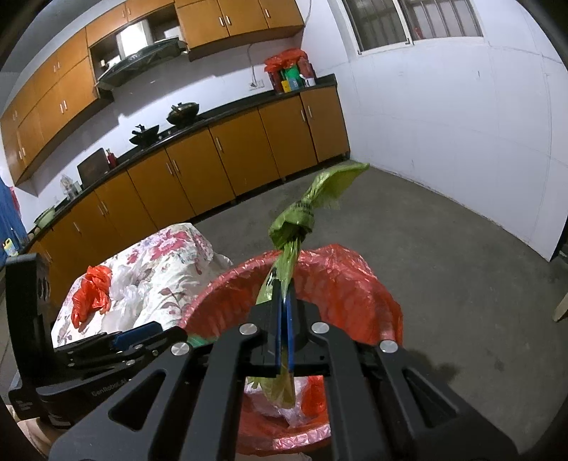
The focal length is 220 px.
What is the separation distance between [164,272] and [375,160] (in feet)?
5.804

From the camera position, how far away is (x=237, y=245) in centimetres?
134.9

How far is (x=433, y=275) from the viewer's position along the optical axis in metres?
0.730

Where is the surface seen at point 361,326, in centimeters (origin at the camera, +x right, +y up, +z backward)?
(10.4, -12.8, -25.9)

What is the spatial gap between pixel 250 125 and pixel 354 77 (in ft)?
3.039

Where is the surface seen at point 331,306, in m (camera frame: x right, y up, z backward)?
(0.078, -0.124, -0.334)

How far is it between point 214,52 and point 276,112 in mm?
1028

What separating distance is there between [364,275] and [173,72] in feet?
7.828

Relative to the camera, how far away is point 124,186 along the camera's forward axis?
4.626 feet

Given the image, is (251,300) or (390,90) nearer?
(251,300)

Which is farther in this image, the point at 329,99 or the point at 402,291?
the point at 329,99

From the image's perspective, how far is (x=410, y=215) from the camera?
107.9 cm

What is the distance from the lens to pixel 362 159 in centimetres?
184.4

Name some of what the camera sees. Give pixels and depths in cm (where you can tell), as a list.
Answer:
- red bag [92, 291]
- knotted green bag [298, 227]: 14.3 cm

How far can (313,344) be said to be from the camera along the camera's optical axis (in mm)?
75

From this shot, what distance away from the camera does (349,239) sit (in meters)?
1.093

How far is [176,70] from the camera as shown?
5.046 ft

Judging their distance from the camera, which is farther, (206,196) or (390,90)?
(206,196)
